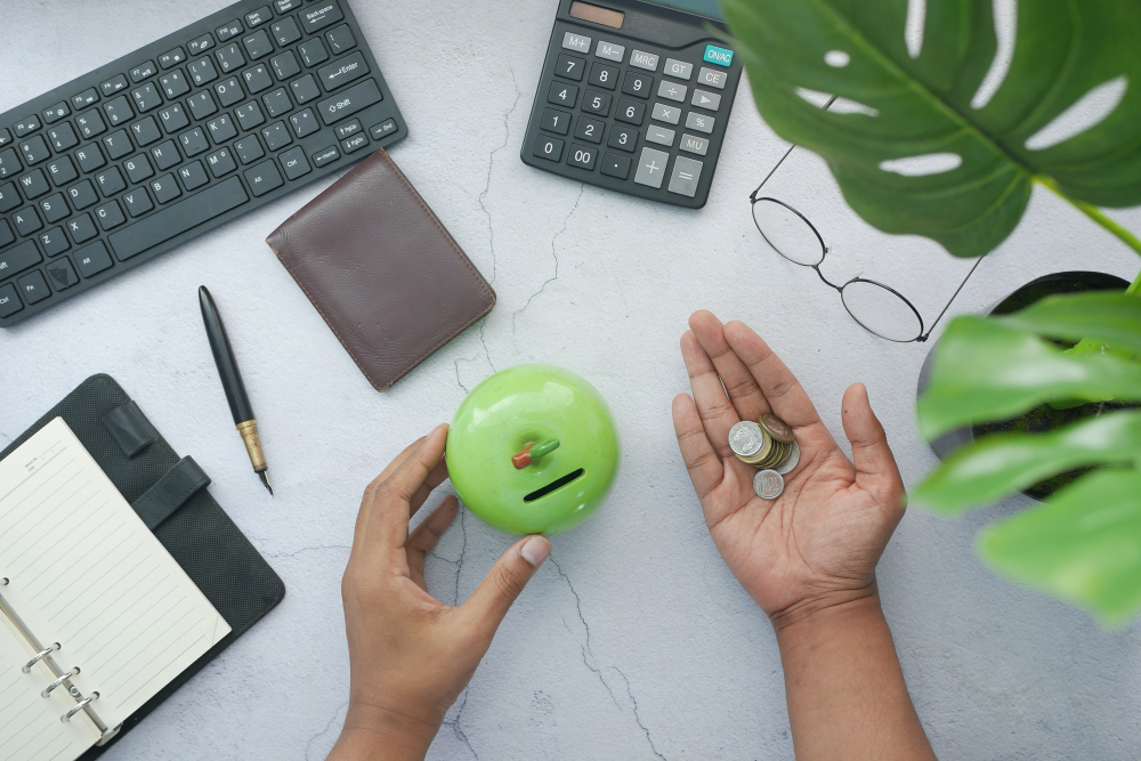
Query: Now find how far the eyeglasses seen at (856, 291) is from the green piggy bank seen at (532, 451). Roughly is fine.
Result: About 0.24 m
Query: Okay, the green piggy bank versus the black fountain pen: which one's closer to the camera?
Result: The green piggy bank
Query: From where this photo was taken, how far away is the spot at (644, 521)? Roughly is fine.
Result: About 0.53 m
